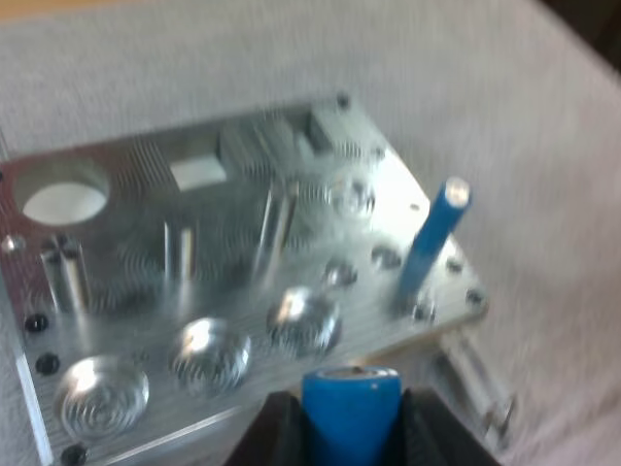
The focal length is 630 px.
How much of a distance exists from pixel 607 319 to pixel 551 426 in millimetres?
98

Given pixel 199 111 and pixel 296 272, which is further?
pixel 199 111

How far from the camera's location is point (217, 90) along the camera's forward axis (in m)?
0.479

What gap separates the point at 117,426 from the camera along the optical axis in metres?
0.271

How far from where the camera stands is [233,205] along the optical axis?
0.351 m

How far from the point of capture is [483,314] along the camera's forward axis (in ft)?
1.129

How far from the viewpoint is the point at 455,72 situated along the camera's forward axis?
54.6 cm

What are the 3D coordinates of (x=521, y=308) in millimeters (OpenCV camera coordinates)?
(141, 51, 417)

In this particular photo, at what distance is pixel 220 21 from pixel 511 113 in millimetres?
254

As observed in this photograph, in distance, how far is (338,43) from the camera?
1.765ft

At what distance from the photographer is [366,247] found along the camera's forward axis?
352 mm

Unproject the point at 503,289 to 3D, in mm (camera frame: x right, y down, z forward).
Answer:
(131, 38, 423)

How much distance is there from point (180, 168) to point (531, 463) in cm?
26.5

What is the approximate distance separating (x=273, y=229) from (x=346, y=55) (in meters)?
0.258

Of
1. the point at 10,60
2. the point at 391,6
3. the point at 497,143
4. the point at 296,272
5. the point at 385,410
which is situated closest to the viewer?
the point at 385,410

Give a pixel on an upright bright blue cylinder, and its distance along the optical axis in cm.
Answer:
(430, 244), 34.6 cm

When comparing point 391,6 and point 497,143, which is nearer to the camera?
point 497,143

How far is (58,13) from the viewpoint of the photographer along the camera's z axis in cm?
49.3
